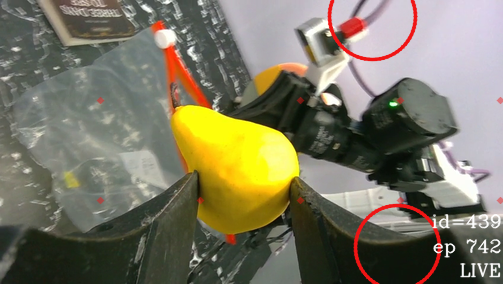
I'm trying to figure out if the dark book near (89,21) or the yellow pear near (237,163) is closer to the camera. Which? the yellow pear
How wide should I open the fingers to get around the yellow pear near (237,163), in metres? 0.053 m
